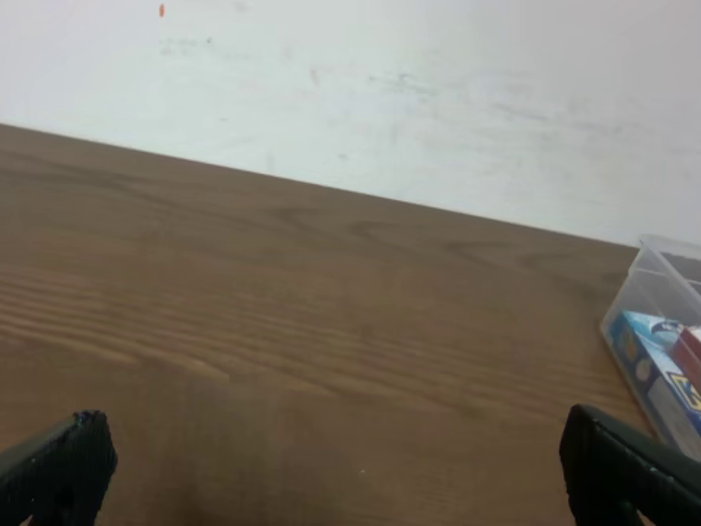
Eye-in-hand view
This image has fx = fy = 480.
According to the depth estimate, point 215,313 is 36.7 cm from the camera.
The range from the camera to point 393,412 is 32.5 cm.
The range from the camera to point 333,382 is 33.6 cm.
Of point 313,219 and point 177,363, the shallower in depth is point 177,363.
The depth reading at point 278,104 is 55.6 cm.
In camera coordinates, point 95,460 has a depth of 8.8 cm.
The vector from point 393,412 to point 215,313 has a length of 15.5 cm.
